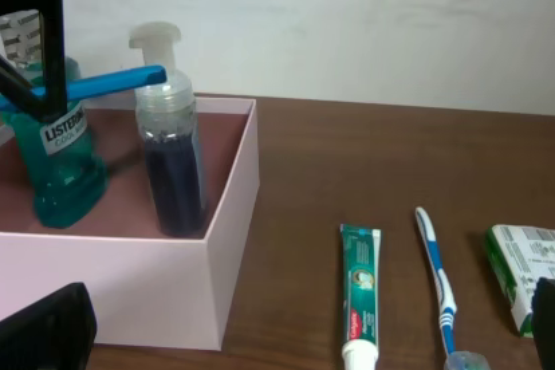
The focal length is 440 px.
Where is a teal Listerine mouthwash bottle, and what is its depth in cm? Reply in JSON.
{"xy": [62, 161], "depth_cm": 35.1}
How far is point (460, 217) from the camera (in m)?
0.401
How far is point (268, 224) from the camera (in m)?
0.388
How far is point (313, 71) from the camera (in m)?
0.616
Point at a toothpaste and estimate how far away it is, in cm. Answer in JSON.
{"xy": [361, 237], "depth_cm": 35.6}
